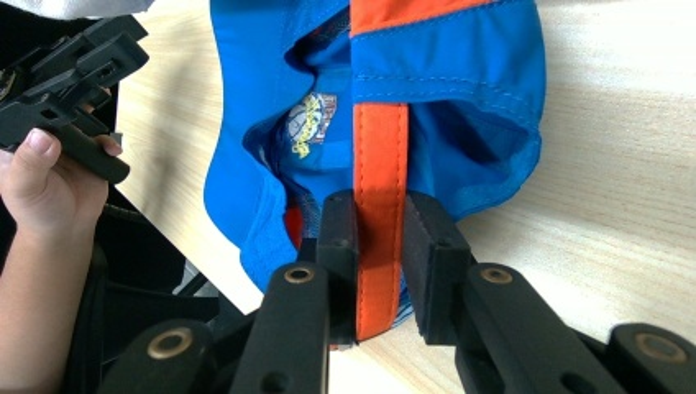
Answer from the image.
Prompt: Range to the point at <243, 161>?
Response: 24.8 cm.

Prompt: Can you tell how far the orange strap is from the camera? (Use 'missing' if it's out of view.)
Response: 10.0 cm.

